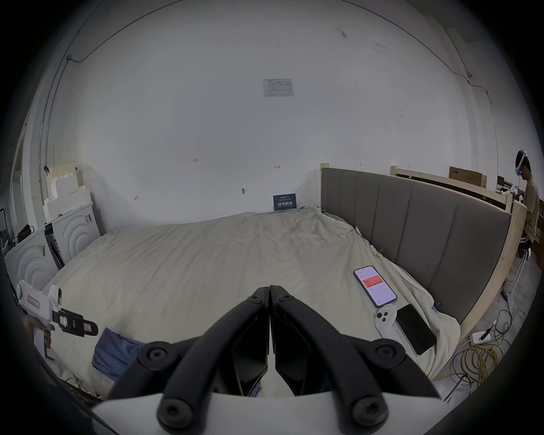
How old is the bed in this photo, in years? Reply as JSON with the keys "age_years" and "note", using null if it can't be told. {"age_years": null, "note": "The bed's age can't be told from the photo."}
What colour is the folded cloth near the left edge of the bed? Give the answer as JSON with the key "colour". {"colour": "dark blue"}
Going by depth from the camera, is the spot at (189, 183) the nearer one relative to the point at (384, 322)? Nope
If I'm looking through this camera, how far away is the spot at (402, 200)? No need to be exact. 16 in
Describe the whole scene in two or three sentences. A bed with a pale sheet stands against a white wall, with phones lying near its headboard and a folded cloth near the opposite edge. The black fingers of a gripper reach in from the bottom of the view. Cables lie on the floor at the right, where a person wearing something on their head is partly visible at the edge.
